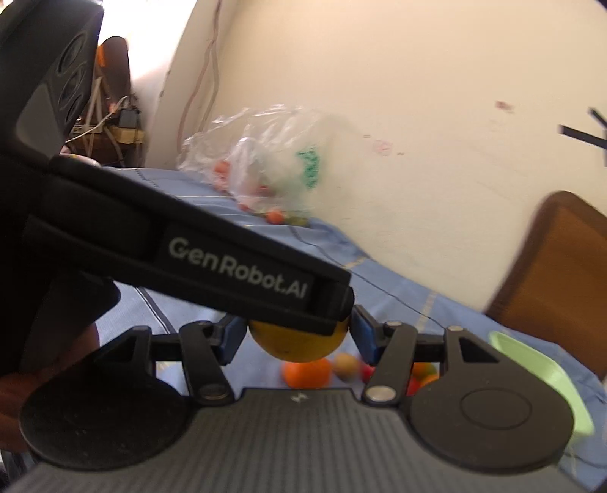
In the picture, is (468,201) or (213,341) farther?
(468,201)

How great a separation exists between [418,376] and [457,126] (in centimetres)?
42.2

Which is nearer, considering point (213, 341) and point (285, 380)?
point (213, 341)

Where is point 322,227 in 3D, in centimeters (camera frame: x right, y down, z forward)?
(5.1, -3.5, 57.7)

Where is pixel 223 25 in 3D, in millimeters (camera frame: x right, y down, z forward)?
(-223, -660, 643)

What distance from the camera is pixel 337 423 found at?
47 millimetres

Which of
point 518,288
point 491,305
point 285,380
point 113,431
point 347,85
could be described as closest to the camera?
point 113,431

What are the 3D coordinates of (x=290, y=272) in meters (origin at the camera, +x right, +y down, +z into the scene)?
(-0.002, 0.007, 0.073)

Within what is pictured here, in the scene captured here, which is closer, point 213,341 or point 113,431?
point 113,431

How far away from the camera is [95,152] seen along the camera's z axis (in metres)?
0.61

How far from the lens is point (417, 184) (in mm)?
474

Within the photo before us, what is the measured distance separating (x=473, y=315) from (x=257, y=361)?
1.252 ft

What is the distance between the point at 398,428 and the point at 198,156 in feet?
2.08

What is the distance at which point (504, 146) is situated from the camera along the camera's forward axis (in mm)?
368

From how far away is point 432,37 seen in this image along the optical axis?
1.292ft

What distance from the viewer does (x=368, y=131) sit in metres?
0.51

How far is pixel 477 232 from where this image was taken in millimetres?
422

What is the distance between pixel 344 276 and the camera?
0.08 m

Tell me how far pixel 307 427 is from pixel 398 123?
53.6cm

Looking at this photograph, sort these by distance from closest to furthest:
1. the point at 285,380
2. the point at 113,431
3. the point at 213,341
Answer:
the point at 113,431 < the point at 213,341 < the point at 285,380

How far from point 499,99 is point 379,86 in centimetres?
23.8

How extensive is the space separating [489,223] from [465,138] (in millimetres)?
154

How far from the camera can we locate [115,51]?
0.61 metres
